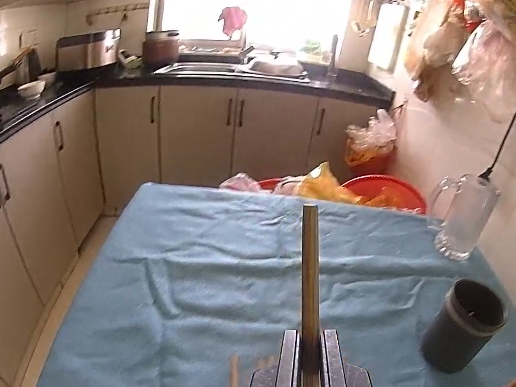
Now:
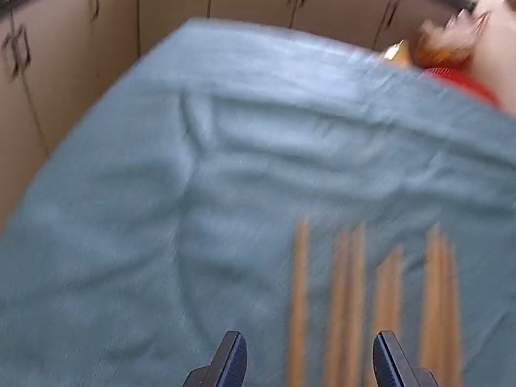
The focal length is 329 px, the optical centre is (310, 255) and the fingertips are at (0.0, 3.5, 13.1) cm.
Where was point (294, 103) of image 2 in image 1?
[225, 264]
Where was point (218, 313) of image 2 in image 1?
out of view
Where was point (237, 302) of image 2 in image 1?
out of view
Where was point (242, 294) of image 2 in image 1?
out of view
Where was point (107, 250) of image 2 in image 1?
[119, 386]
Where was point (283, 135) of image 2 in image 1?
[218, 294]
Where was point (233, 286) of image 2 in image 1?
out of view
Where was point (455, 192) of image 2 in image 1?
[347, 314]
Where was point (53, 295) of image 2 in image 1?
out of view
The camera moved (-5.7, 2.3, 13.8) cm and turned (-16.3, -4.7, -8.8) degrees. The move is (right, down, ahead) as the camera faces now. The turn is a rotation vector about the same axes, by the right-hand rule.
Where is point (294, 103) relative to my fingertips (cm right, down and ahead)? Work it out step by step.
Same point in image 1: (225, 264)
Lens distortion: too large to triangulate
Estimated depth ≈ 31.2 cm
Right of the camera ≈ -1.6 cm
Down from the camera ≈ -15.5 cm
Offset = (right, down, depth) − fingertips = (-1.6, -15.5, 31.2) − (0.0, 3.5, 13.1) = (-1.6, -19.0, 18.1) cm
Would closing now pinch that exact spot? no
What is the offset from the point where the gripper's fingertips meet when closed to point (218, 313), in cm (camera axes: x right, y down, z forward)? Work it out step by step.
Same point in image 1: out of view, so can't triangulate
Estimated depth ≈ 18.1 cm
Right of the camera ≈ -5.3 cm
Down from the camera ≈ 3.3 cm
Offset = (right, down, depth) − fingertips = (-5.3, 3.3, 18.1) − (0.0, 3.5, 13.1) = (-5.3, -0.2, 5.0) cm
Would closing now pinch that exact spot? no
